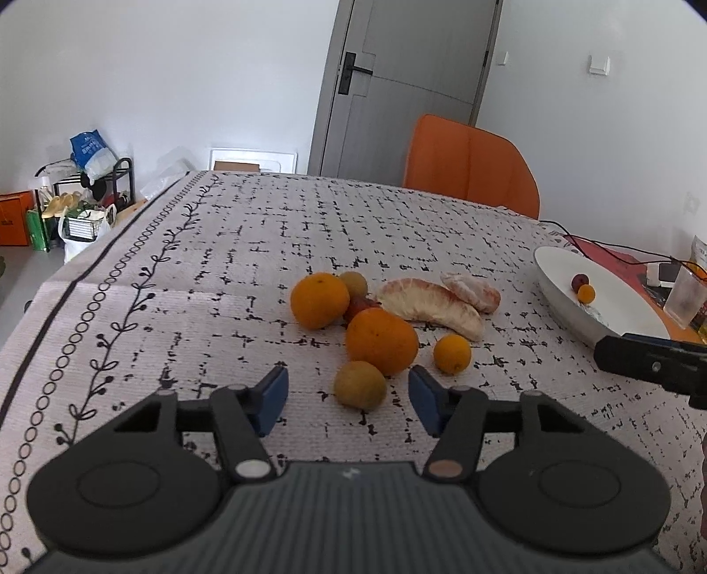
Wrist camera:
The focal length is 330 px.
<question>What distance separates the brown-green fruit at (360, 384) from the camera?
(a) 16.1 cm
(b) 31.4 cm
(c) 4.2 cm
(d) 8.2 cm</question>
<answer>a</answer>
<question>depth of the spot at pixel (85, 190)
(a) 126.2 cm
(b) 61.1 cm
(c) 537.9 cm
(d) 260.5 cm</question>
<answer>a</answer>
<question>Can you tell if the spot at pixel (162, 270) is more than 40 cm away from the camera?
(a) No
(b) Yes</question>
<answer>a</answer>
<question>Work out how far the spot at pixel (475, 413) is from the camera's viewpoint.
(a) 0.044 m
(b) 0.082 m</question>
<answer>b</answer>
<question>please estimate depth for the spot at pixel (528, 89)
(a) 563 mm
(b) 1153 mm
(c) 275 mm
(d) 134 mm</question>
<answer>b</answer>
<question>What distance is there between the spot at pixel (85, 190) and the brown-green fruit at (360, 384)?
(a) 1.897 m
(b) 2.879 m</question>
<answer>a</answer>
